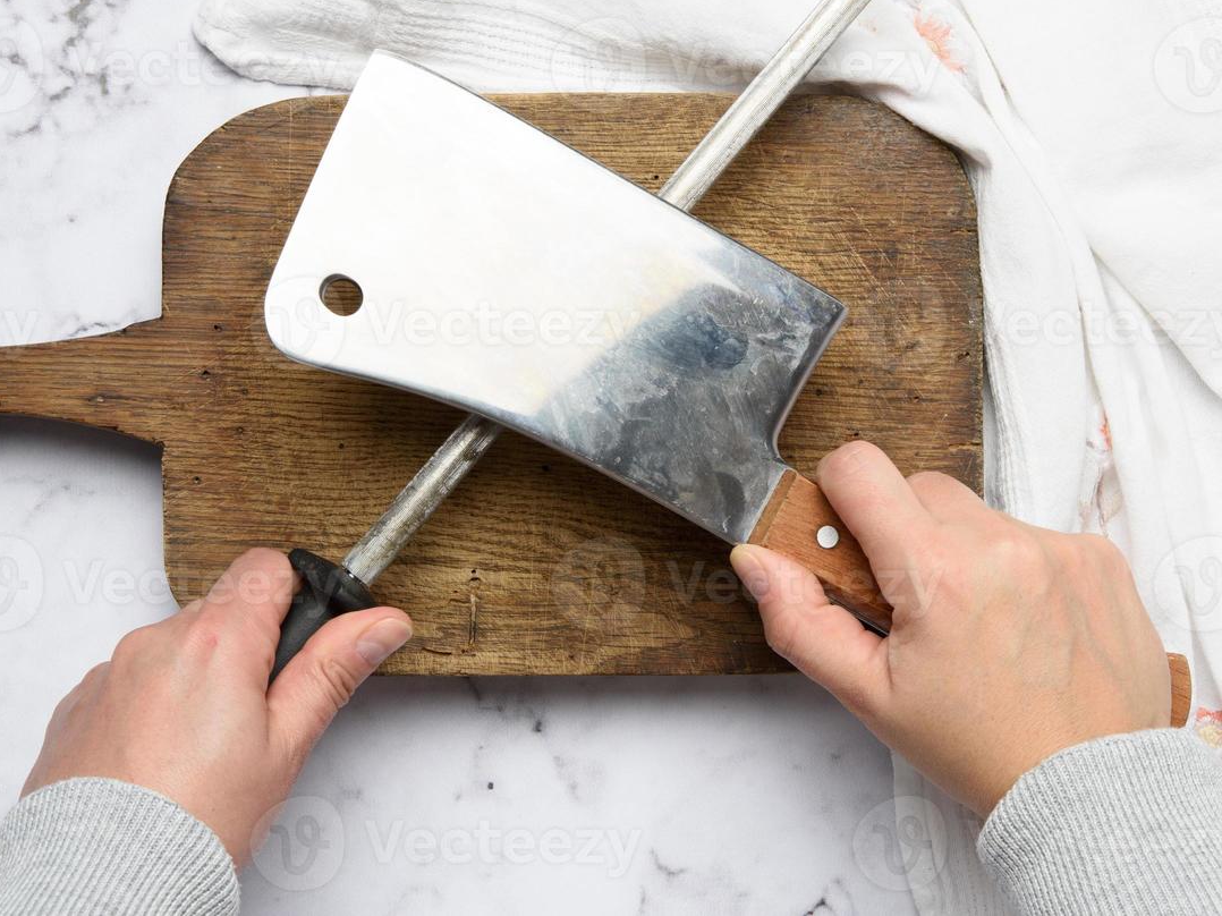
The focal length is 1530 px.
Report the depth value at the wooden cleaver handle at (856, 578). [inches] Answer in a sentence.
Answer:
The camera is separated from the wooden cleaver handle at (856, 578) by 19 in.
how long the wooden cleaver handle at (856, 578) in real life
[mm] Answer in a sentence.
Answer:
The longest side of the wooden cleaver handle at (856, 578) is approximately 144 mm.
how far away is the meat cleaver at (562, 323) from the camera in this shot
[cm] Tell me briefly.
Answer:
The depth of the meat cleaver at (562, 323) is 47 cm.
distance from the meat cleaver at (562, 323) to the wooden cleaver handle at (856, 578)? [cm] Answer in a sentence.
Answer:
Taking depth into account, the meat cleaver at (562, 323) and the wooden cleaver handle at (856, 578) are 12 cm apart.
